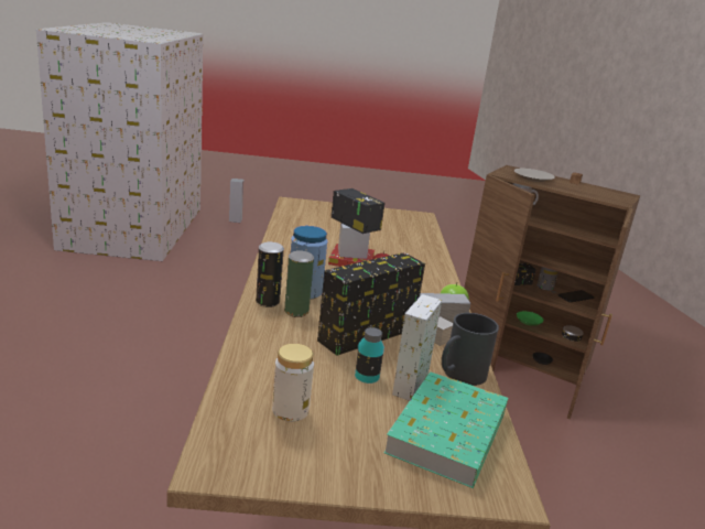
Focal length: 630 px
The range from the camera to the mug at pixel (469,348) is 112.8 cm.
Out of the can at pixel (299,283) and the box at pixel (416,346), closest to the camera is the box.
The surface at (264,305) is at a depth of 134.6 cm.
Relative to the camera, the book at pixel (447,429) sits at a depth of 97.0 cm.
